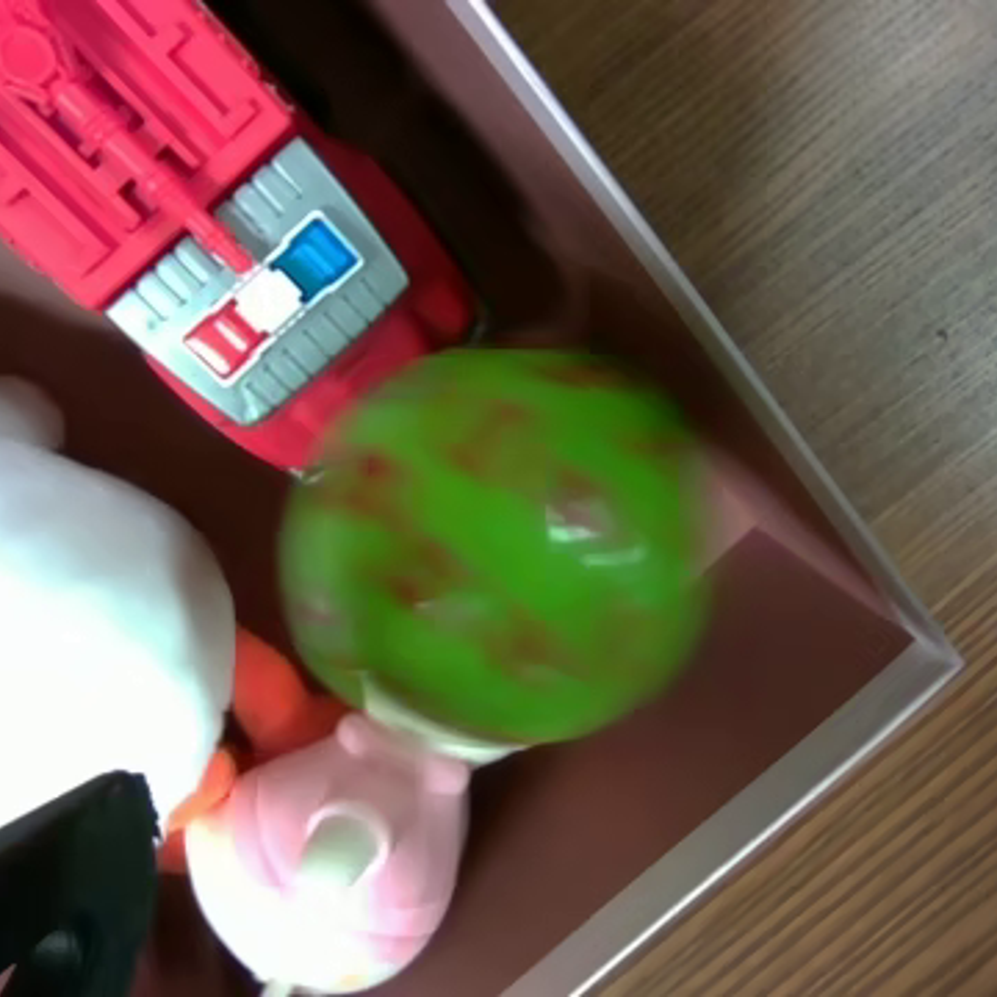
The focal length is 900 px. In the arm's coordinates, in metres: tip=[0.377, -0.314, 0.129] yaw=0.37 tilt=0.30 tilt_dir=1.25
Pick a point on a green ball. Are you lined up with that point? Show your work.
Green ball: at (494, 516)
Spot straight below the gripper: (528, 651)
Offset right in the image ≈ -0.005 m
Offset up in the image ≈ 0.021 m
Image right, in the arm's axes = (cos(yaw), sin(yaw)) = (cos(0.37), sin(0.37)) = (0.932, 0.362)
Image up, in the arm's axes = (-sin(yaw), cos(yaw)) = (-0.362, 0.932)
Move = offset right × image right + offset up × image up = -0.005 × (0.932, 0.362) + 0.021 × (-0.362, 0.932) = (-0.012, 0.018) m
Target = tip + move = (0.377, -0.314) + (-0.012, 0.018) = (0.365, -0.296) m
Length of the move = √((-0.012)² + 0.018²) = 0.022 m
Lined up (within 0.02 m)? 0.022 ≥ 0.02, so no
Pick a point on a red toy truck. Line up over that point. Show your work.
Red toy truck: at (95, 120)
Spot straight below the gripper: (528, 651)
Offset right in the image ≈ -0.059 m
Offset up in the image ≈ 0.078 m
Image right, in the arm's axes = (cos(yaw), sin(yaw)) = (cos(0.37), sin(0.37)) = (0.932, 0.362)
Image up, in the arm's axes = (-sin(yaw), cos(yaw)) = (-0.362, 0.932)
Move = offset right × image right + offset up × image up = -0.059 × (0.932, 0.362) + 0.078 × (-0.362, 0.932) = (-0.083, 0.051) m
Target = tip + move = (0.377, -0.314) + (-0.083, 0.051) = (0.294, -0.263) m
Length of the move = √((-0.083)² + 0.051²) = 0.097 m
Already lined up (within 0.02 m)? 0.097 ≥ 0.02, so no
